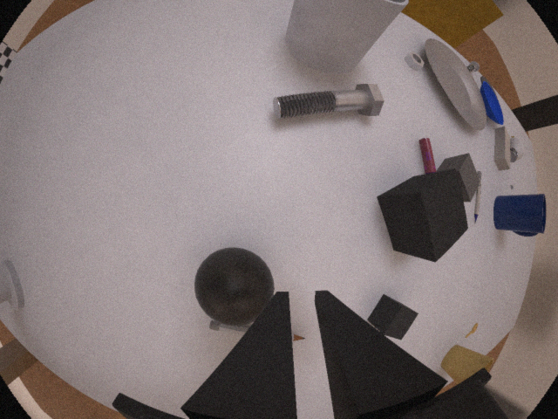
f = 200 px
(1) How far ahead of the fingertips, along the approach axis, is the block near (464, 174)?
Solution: Roughly 2.8 in ahead of the tips.
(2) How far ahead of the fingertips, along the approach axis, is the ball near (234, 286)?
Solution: Roughly 0.4 in ahead of the tips.
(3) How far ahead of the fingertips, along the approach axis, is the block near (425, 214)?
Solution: Roughly 1.3 in ahead of the tips.
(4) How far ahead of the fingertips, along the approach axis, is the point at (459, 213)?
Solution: Roughly 1.6 in ahead of the tips.
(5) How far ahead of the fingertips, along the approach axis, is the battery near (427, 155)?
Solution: Roughly 3.9 in ahead of the tips.
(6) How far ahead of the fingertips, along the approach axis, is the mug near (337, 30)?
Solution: Roughly 1.9 in ahead of the tips.
